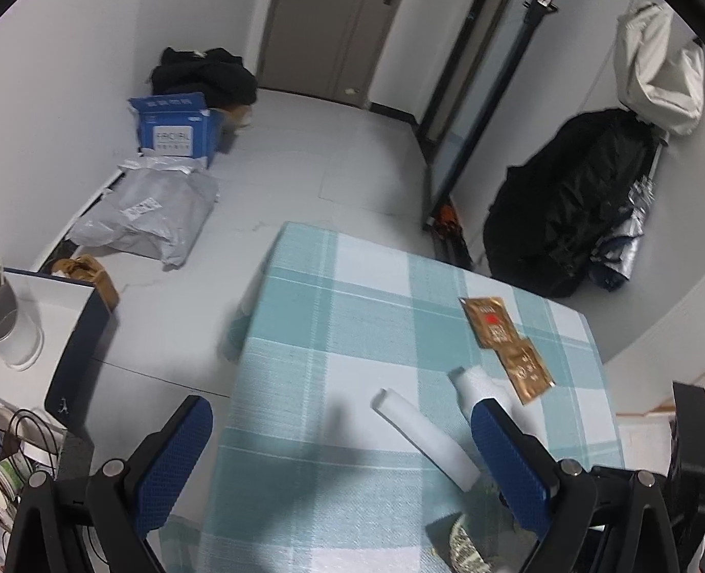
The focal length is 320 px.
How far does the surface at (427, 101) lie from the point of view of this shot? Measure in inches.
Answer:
Its depth is about 70.8 inches.
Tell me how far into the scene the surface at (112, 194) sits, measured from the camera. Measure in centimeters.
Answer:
Estimated at 64.5 centimeters.
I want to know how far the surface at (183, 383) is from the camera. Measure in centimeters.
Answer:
I'd say 53.5 centimeters.
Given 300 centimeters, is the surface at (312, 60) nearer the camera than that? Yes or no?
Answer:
yes
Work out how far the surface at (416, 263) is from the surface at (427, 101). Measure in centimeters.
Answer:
Straight line: 196.9 centimeters.
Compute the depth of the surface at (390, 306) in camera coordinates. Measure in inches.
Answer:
Roughly 10.5 inches from the viewpoint.
